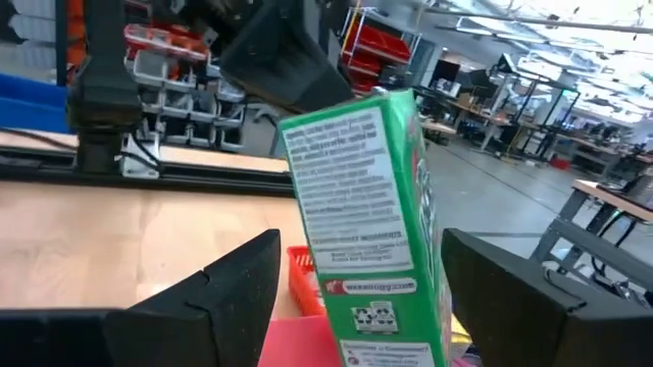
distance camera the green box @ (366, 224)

approx. 11.2 cm

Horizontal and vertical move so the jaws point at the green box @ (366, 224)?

right by 0.3 cm / up by 0.4 cm

